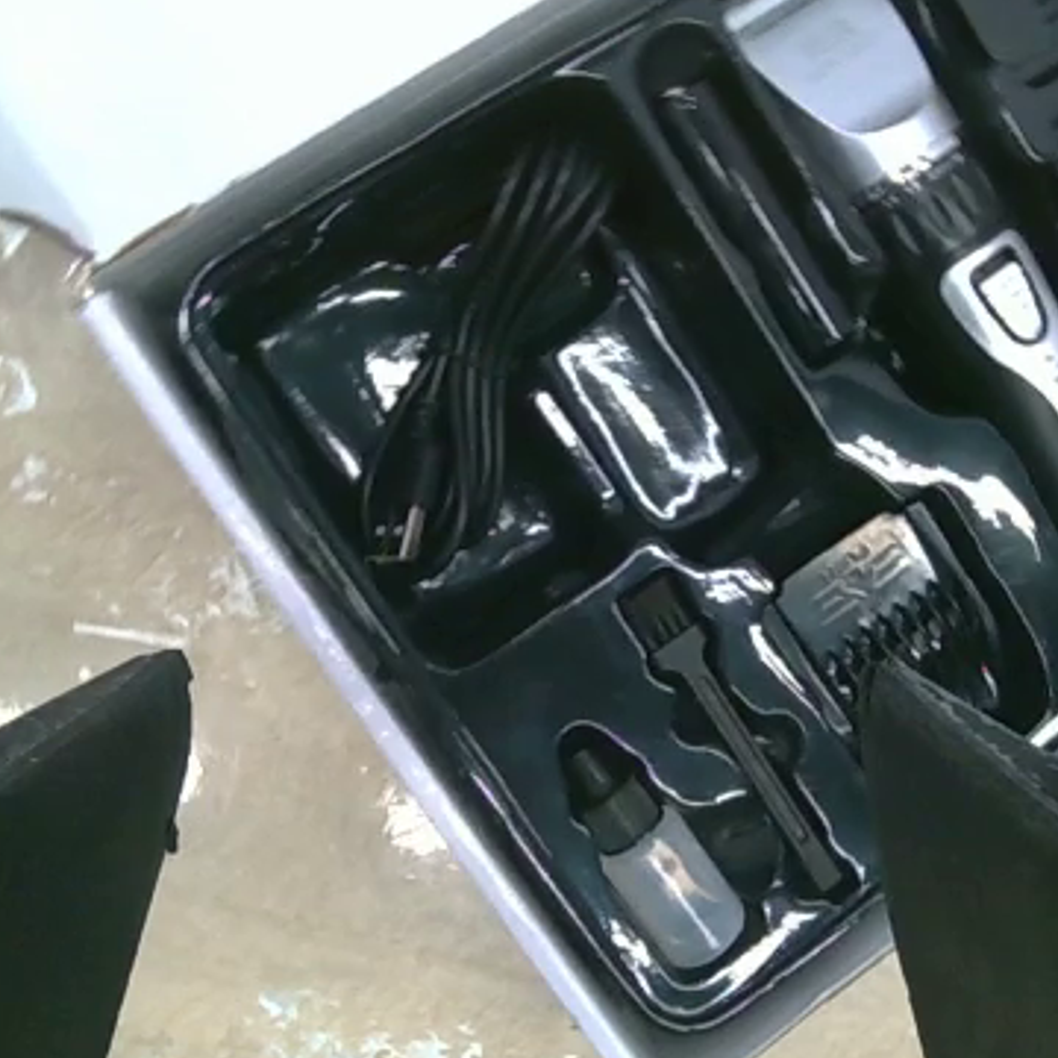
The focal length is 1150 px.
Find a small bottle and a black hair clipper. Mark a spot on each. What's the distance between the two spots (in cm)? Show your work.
Small bottle: at (671, 889), depth ≈ 24.6 cm
Black hair clipper: at (821, 30), depth ≈ 26.5 cm
Gap across the image ≈ 19.6 cm
Depth gap = 26.5 − 24.6 = 1.9 cm
Straight-line distance = √(gap across the image² + depth gap²) = √(19.6² + 1.9²) = 19.7 cm
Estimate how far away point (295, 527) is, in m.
0.230
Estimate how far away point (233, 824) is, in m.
0.280
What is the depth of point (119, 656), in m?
0.274
